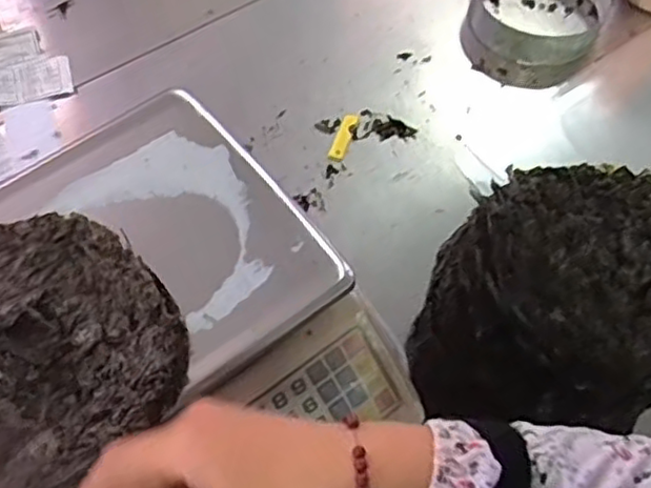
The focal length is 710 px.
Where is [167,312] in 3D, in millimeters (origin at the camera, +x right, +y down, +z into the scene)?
(-108, 47, 472)

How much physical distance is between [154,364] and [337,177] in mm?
523

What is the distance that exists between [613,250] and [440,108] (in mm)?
430

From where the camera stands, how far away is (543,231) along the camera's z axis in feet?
1.958

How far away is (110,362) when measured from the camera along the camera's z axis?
1.443 feet

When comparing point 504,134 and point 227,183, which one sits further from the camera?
point 504,134

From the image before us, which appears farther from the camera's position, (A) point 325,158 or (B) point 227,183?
(A) point 325,158

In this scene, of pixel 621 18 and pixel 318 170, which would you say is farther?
pixel 621 18

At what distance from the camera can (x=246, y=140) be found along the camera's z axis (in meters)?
0.951

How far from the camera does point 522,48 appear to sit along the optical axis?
1049 millimetres

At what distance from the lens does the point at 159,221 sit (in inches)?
27.51

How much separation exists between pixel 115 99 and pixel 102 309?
0.592 metres

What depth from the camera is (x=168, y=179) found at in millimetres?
539

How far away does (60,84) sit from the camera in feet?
3.204

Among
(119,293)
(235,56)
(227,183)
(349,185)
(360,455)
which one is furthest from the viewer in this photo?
(235,56)

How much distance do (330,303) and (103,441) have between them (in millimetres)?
186

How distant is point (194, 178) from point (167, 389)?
175 millimetres

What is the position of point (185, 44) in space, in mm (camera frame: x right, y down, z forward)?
(-205, -287, 1018)

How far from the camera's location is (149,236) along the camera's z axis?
0.703m

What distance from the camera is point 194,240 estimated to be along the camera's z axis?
70.3cm

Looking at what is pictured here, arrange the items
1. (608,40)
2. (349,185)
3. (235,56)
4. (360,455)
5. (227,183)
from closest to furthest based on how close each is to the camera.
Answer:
1. (360,455)
2. (227,183)
3. (349,185)
4. (235,56)
5. (608,40)

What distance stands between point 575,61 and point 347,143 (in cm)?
36.0

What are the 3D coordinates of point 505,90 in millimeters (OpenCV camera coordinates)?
(255, -221, 1072)
